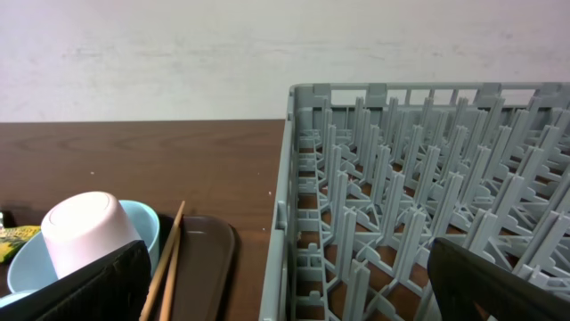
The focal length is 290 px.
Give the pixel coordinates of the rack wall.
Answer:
[294, 205]

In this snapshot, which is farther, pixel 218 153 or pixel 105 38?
pixel 105 38

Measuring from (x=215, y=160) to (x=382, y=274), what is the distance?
314mm

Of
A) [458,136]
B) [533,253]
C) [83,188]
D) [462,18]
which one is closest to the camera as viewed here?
[533,253]

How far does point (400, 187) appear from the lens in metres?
0.269

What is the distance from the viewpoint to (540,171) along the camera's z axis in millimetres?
396

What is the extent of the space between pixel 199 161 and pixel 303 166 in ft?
0.575

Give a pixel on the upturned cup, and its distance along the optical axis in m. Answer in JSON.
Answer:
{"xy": [90, 234], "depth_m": 0.229}

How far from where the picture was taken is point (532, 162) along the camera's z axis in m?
0.304

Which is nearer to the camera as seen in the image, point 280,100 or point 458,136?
point 458,136

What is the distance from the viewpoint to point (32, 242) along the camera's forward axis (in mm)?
271

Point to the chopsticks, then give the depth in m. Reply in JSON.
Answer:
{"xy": [165, 262], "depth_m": 0.291}

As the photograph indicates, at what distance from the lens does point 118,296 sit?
0.260ft

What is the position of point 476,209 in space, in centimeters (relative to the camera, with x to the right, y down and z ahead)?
(22.7, 5.8, 33.6)

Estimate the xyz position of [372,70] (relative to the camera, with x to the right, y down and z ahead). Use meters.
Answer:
(0.175, -0.171, 0.559)

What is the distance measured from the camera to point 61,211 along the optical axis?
0.793 ft

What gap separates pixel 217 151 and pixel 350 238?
0.326 metres

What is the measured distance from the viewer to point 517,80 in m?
0.550

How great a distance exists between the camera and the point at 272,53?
1.811 feet

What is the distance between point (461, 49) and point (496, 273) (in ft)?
1.929
